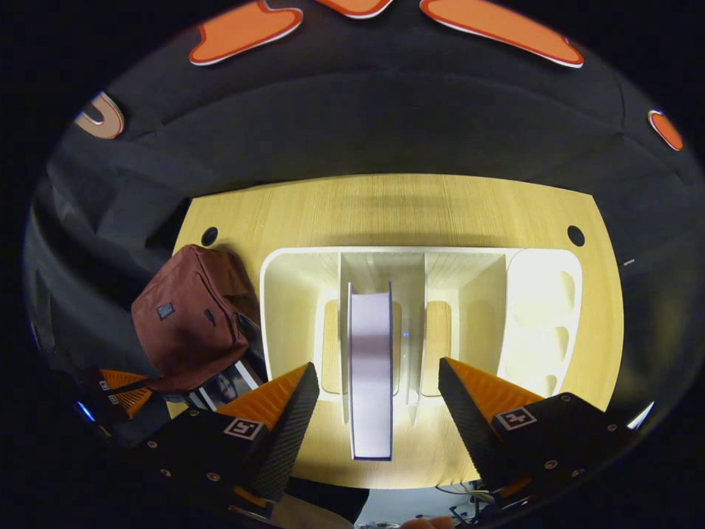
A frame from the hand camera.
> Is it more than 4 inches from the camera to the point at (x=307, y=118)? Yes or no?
Yes
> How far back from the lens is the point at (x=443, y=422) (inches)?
The depth of the point at (x=443, y=422) is 11.9 inches.
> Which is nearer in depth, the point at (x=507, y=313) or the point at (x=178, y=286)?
From the camera's viewpoint, the closer of the point at (x=507, y=313) and the point at (x=178, y=286) is the point at (x=507, y=313).
